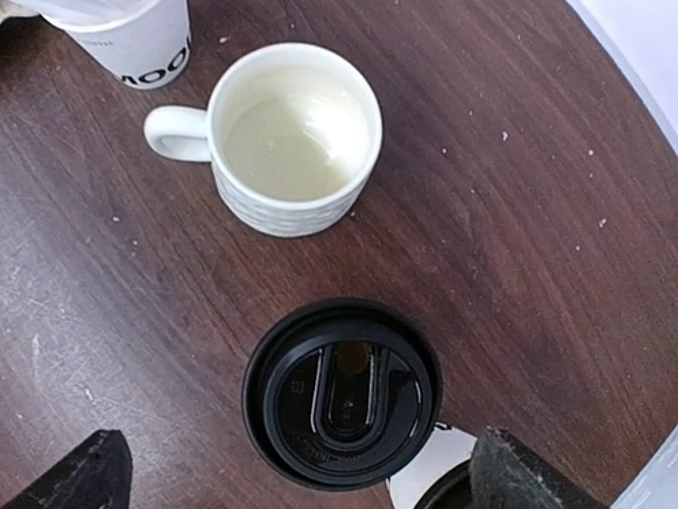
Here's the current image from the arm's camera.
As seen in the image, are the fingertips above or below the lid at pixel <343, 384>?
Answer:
Below
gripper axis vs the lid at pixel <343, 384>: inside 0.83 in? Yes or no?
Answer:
No
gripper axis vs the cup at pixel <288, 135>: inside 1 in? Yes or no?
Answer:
Yes
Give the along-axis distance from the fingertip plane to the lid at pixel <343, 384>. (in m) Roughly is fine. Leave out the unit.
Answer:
0.08
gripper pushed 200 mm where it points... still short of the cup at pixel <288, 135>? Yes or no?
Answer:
Yes
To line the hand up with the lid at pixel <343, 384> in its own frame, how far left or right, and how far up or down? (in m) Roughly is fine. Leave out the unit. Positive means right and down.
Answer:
(0.02, 0.05)
